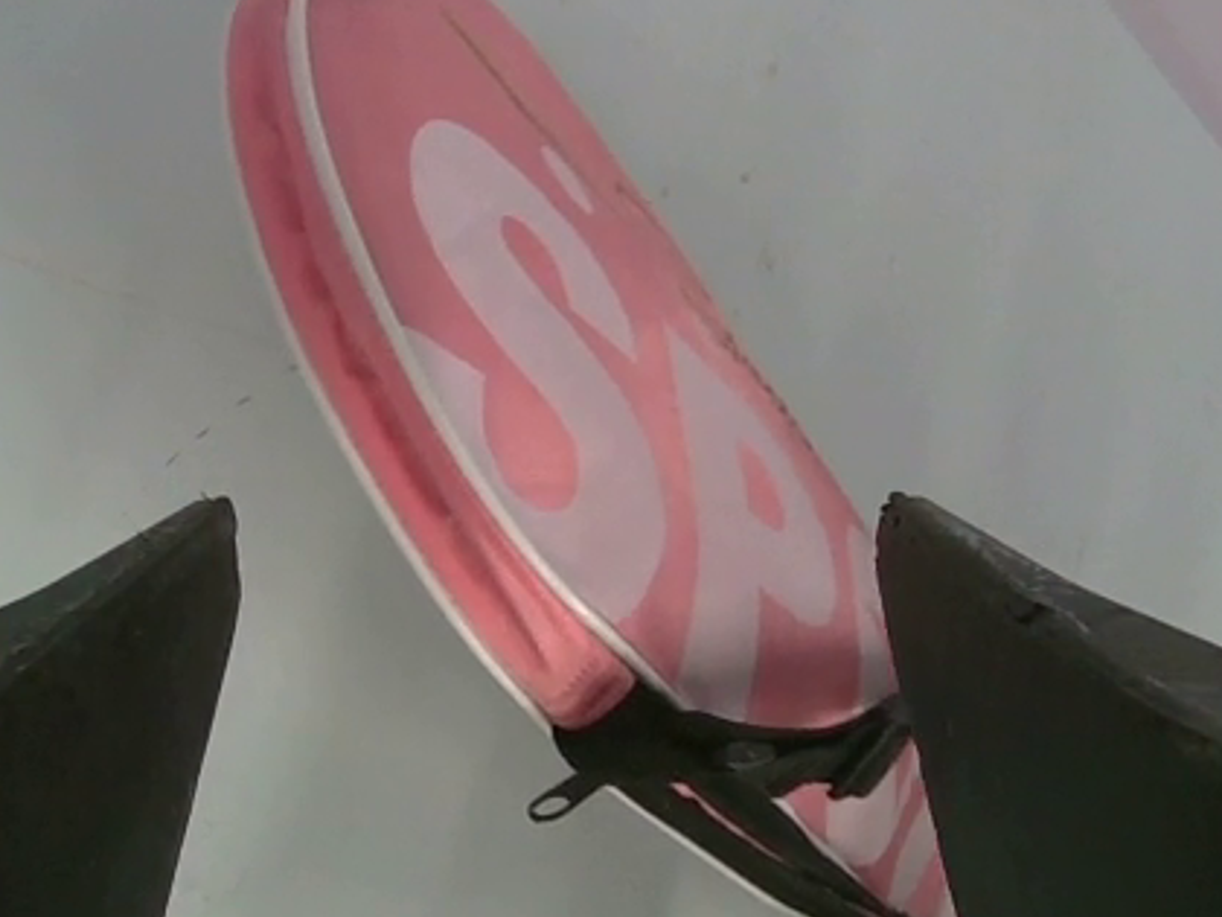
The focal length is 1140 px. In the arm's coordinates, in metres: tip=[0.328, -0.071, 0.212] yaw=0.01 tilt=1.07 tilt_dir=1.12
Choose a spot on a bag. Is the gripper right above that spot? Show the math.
Bag: at (615, 615)
Going straight down, the gripper lands at: (90, 465)
Error right in the image: about 0.040 m
Error up in the image: about -0.021 m
Image right, in the arm's axes = (cos(yaw), sin(yaw)) = (cos(0.01), sin(0.01)) = (1.000, 0.010)
Image up, in the arm's axes = (-sin(yaw), cos(yaw)) = (-0.010, 1.000)
Move = error right * image right + error up * image up = 0.040 * (1.000, 0.010) + (-0.021) * (-0.010, 1.000) = (0.040, -0.021) m
Goal = tip + move = (0.328, -0.071) + (0.040, -0.021) = (0.368, -0.092) m
Length of the move = sqrt(0.040^2 + (-0.021)^2) = 0.045 m
Lined up (within 0.02 m)? 0.045 >= 0.02, so no
